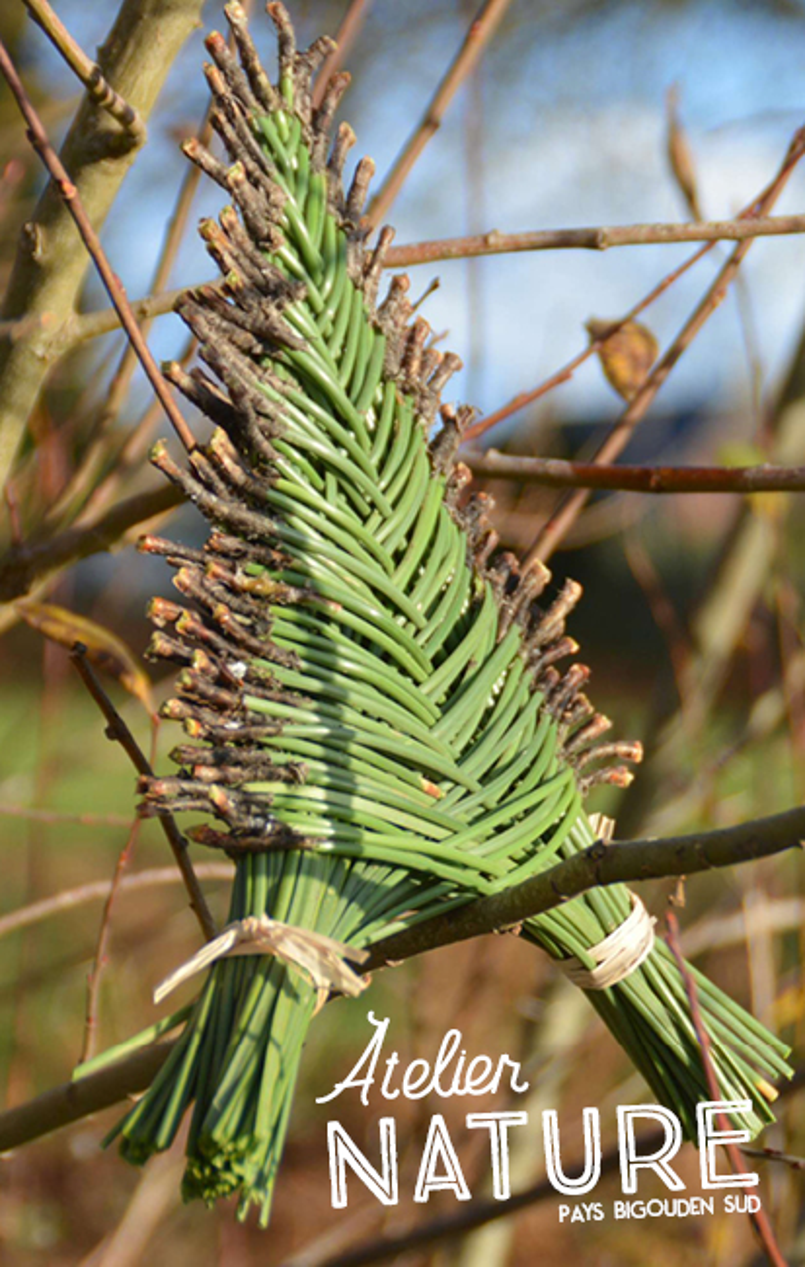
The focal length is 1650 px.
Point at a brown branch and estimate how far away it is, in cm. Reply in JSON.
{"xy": [143, 768], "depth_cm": 33.6}
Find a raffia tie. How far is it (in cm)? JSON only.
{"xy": [285, 948], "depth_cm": 24.6}
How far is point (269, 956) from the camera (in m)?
0.25
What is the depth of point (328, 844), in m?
0.26
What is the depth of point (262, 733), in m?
0.26
